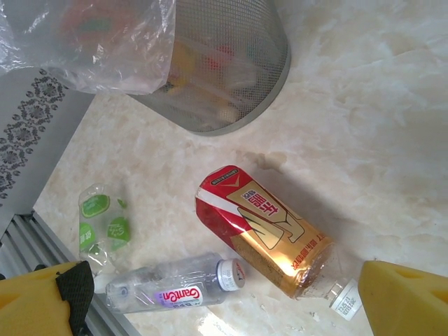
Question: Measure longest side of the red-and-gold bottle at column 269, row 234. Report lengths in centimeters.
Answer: It comes to about 18 cm.

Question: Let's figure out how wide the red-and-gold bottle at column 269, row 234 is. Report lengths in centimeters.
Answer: About 6 cm.

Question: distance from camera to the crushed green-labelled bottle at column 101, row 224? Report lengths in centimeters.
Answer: Approximately 40 cm.

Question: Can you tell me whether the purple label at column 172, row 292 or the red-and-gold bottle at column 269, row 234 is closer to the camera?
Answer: It's the red-and-gold bottle.

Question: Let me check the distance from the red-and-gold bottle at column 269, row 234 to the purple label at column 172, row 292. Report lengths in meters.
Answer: That's roughly 0.13 m.

